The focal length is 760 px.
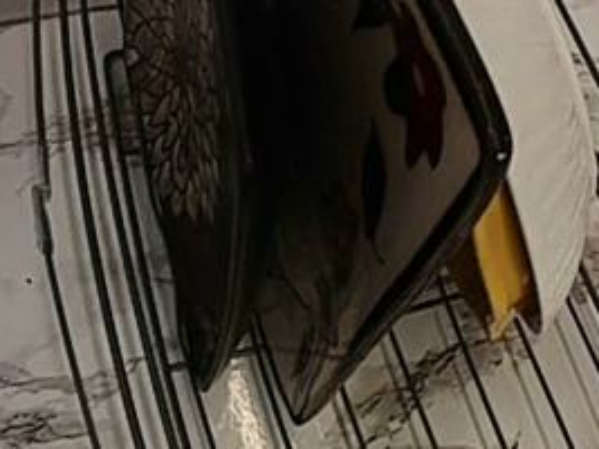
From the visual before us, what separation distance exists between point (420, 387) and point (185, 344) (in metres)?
0.109

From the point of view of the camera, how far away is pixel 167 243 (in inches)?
13.76

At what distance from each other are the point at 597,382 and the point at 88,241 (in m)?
0.256

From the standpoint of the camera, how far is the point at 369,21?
168 mm

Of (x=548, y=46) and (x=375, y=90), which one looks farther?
(x=548, y=46)

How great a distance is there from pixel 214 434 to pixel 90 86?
0.184 meters

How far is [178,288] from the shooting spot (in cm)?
34.1

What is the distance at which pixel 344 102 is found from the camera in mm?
187

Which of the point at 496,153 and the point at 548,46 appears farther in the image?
the point at 548,46

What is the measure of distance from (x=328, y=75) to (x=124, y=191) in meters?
0.192

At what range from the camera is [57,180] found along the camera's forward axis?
0.359 m

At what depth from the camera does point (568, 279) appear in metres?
0.238

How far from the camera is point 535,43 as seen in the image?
214mm

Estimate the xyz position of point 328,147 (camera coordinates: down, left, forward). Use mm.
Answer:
(-20, -8, 200)

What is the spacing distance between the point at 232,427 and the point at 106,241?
103 mm

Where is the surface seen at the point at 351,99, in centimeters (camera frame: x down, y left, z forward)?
(-3.0, -1.2, 18.3)

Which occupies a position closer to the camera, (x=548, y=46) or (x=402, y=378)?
(x=548, y=46)

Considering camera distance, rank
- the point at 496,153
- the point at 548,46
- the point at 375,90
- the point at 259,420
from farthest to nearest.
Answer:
the point at 259,420, the point at 548,46, the point at 375,90, the point at 496,153

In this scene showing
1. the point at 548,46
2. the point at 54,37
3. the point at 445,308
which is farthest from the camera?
the point at 54,37

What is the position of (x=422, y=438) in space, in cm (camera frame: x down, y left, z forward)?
(9.8, -5.4, 33.5)

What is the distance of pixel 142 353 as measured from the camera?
1.093 feet

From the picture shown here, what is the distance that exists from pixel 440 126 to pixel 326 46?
58 mm

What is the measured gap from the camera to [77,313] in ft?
1.101
